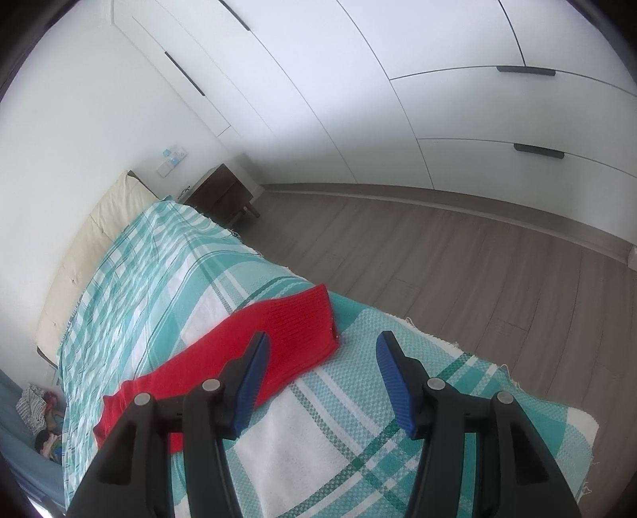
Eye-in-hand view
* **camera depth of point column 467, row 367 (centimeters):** 12.4
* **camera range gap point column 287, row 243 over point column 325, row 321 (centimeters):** 109.9
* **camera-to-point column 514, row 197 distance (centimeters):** 55.1
